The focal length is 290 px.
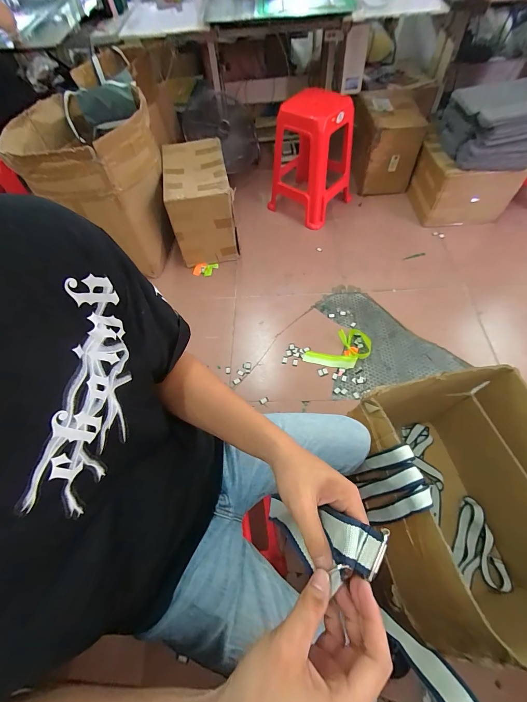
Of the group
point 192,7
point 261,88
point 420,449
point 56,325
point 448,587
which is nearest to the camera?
point 56,325

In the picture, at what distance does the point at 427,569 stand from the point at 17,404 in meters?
0.810

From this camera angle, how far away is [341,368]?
1.300 metres

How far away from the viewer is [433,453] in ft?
3.673

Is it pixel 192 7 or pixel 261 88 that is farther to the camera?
pixel 261 88

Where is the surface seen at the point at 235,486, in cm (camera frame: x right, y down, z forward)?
(-4.6, 22.6, 48.5)

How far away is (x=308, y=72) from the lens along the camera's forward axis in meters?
2.135

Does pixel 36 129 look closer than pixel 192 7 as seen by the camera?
Yes

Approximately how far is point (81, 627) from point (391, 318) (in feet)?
4.826

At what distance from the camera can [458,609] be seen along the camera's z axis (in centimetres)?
56.5

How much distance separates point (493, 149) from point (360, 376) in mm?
1312

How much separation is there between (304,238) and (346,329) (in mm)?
682

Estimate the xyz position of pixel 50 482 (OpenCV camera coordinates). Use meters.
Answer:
(-0.171, 0.106, 0.234)

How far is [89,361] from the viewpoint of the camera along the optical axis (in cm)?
25.5

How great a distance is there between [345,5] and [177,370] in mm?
2145

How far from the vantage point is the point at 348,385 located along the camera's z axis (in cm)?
127.0

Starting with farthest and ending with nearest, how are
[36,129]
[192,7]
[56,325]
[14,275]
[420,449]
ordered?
[192,7]
[36,129]
[420,449]
[56,325]
[14,275]

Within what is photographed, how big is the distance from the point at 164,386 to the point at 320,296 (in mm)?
1224

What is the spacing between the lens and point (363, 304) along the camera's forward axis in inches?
58.49

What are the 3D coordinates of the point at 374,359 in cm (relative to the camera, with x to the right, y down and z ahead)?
(50.1, 3.9, 131.2)

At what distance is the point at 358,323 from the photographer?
1.439m

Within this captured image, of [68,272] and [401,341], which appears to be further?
[401,341]

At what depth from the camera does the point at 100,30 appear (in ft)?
5.438
